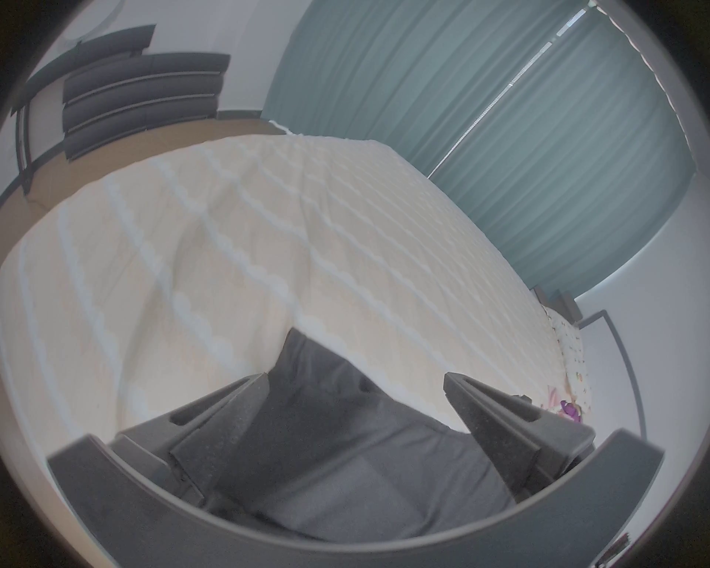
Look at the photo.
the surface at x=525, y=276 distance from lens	1281mm.
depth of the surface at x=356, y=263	269mm.
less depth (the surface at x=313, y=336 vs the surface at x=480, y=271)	The surface at x=313, y=336.
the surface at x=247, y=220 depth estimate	216mm.
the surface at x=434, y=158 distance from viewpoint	1147mm.
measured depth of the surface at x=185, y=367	109mm.
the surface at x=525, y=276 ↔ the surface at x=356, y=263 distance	1761mm.
